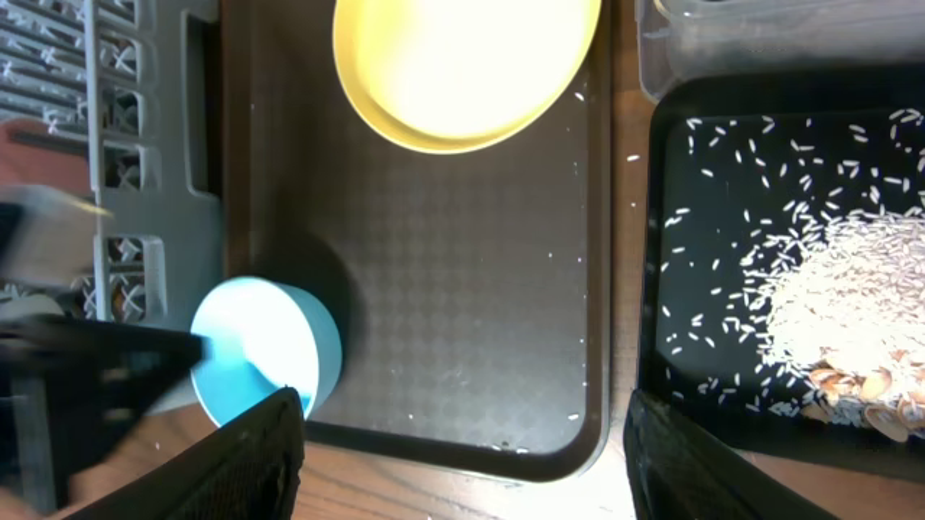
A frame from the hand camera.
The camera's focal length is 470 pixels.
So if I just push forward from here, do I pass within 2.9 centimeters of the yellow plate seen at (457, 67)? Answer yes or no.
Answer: no
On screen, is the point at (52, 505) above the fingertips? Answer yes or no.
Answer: no
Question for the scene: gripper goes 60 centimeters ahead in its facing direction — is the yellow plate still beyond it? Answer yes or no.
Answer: no
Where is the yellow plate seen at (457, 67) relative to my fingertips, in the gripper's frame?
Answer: 0.2 centimeters left, 5.7 centimeters up and 27.3 centimeters forward
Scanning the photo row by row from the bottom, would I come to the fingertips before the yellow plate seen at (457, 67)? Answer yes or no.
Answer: yes
